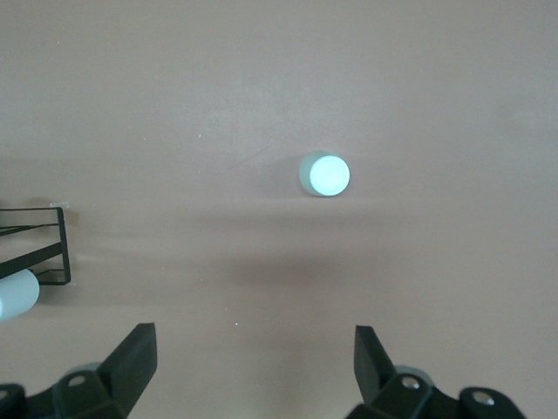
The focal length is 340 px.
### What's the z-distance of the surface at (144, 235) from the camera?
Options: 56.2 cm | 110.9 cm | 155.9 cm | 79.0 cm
56.2 cm

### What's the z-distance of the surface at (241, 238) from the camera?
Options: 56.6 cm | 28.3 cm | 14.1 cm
56.6 cm

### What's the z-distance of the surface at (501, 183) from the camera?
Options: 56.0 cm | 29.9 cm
56.0 cm

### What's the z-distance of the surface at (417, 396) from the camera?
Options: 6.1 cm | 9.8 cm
9.8 cm

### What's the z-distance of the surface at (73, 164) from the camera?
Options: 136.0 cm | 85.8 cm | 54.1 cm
54.1 cm

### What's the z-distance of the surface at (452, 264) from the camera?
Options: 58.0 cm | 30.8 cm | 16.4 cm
58.0 cm

